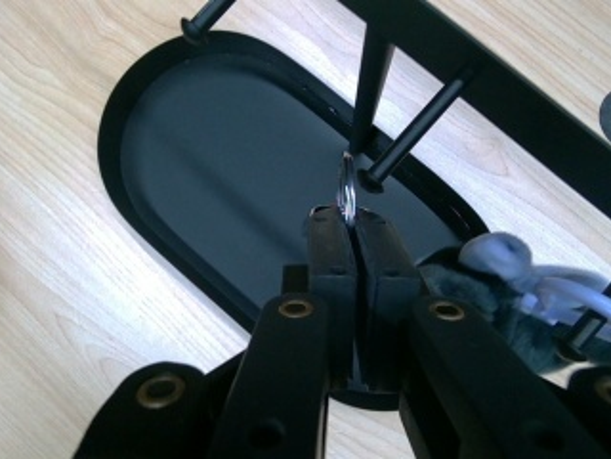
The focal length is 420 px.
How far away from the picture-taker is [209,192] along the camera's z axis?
0.297 meters

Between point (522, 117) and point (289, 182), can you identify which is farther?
point (289, 182)

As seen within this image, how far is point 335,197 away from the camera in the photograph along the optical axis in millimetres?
292

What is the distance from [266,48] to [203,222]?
13.2 cm

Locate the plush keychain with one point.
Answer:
[518,306]

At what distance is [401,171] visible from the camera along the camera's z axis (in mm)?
289

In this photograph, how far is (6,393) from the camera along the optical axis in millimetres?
296

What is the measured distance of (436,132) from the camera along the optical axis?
11.59 inches

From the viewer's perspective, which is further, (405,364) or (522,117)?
(522,117)

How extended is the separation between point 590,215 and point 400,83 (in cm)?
16.3

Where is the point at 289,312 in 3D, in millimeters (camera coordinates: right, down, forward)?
(-3, 15, 74)

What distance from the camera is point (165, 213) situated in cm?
29.9

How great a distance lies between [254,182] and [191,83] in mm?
87

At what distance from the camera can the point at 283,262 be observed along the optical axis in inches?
11.45

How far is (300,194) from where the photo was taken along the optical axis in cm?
29.3

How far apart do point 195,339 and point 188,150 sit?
0.134 metres

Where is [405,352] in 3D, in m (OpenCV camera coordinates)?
(0.019, 0.023, 0.076)
